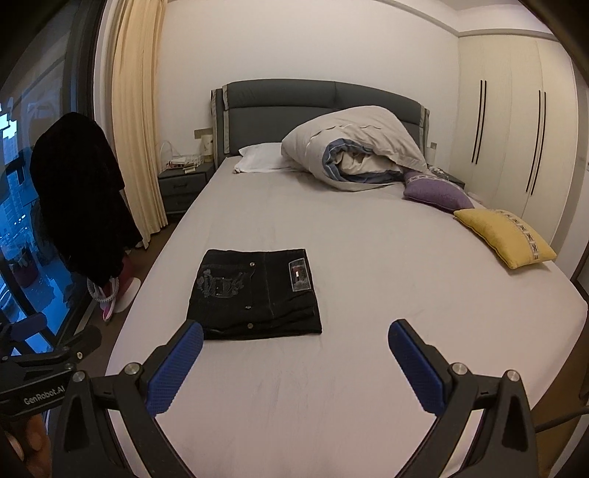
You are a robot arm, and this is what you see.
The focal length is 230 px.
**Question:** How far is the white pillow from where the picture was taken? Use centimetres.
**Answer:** 139.6

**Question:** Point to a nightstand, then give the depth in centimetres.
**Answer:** (182, 187), 167.2 cm

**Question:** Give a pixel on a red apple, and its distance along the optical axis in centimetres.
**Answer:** No red apple in this image

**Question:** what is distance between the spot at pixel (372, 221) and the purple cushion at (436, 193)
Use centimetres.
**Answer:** 46.9

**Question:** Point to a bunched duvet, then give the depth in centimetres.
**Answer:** (353, 147), 103.7 cm

